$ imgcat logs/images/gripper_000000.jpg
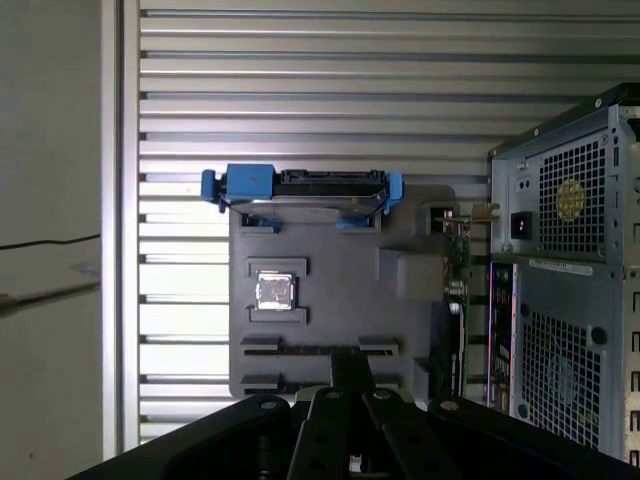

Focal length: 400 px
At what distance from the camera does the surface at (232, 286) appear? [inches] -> 14.8
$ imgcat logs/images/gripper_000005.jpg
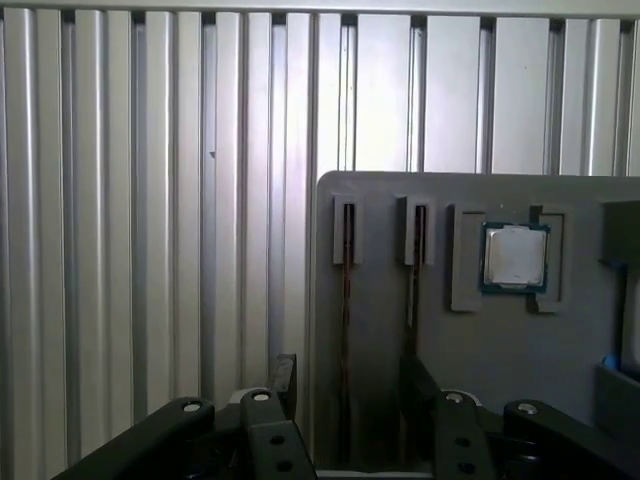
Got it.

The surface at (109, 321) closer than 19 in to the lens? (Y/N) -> Y
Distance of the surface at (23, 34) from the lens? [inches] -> 8.7
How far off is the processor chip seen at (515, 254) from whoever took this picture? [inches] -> 8.2
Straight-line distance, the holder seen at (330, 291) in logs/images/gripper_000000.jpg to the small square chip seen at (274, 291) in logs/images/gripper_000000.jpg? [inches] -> 2.1
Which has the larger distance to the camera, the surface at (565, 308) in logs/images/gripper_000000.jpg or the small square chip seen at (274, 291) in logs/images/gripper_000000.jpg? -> small square chip seen at (274, 291) in logs/images/gripper_000000.jpg
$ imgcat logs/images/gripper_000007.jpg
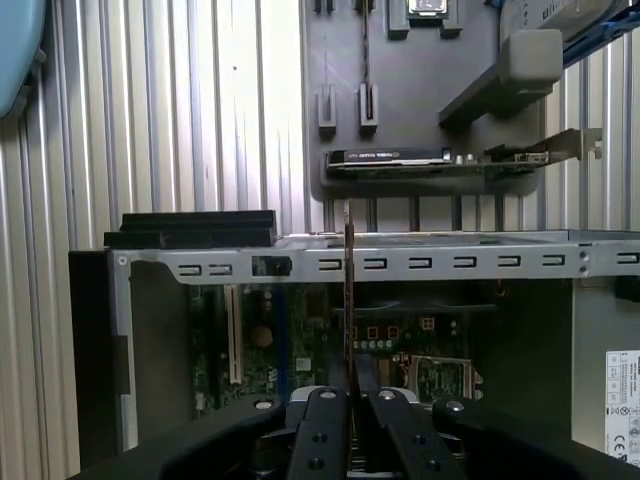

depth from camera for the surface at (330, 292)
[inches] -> 13.9
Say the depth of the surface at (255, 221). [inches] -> 8.9
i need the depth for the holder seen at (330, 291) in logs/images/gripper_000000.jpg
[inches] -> 14.9
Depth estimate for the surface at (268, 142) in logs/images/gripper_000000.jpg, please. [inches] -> 15.1
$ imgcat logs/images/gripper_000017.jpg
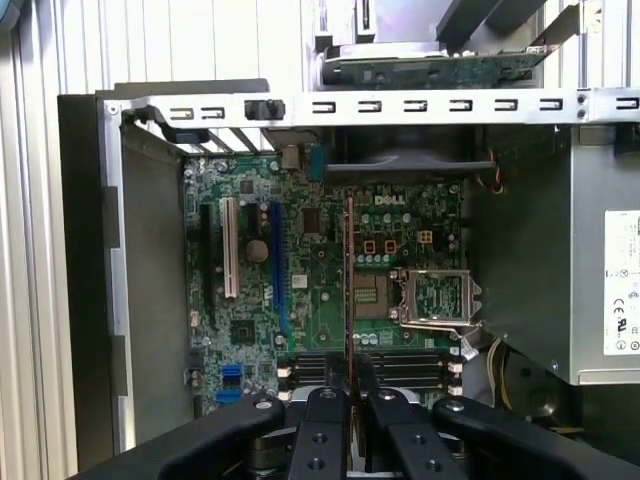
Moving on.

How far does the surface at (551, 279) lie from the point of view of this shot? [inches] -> 9.0
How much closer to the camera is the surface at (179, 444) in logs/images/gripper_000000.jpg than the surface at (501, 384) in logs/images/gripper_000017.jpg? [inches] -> 10.7
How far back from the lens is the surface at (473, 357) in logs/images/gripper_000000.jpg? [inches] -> 15.4
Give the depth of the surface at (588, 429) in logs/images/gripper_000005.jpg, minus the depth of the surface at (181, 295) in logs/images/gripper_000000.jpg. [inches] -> -11.5
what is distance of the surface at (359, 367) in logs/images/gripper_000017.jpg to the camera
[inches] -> 6.0
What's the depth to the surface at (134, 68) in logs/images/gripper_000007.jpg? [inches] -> 13.9
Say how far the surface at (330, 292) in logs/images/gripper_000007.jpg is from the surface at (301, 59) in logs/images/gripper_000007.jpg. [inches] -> 8.3
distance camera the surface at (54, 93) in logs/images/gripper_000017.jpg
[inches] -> 13.9
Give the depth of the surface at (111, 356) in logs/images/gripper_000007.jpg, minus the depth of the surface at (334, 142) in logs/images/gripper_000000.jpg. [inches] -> -7.3
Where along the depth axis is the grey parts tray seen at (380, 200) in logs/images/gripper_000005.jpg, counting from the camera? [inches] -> 8.5
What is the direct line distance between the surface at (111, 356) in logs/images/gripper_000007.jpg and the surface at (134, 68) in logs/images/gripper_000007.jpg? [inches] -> 10.7
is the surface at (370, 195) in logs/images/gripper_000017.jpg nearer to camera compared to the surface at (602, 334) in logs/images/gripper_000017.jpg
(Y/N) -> N
